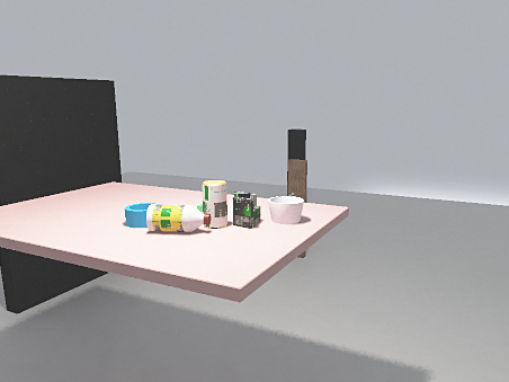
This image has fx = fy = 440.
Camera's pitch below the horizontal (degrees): 12°
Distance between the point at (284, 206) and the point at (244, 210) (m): 0.11 metres
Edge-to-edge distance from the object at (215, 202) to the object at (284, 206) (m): 0.12 metres
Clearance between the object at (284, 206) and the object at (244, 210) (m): 0.06 metres
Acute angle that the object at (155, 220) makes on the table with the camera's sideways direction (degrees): 7°
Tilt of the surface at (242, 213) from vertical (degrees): 0°
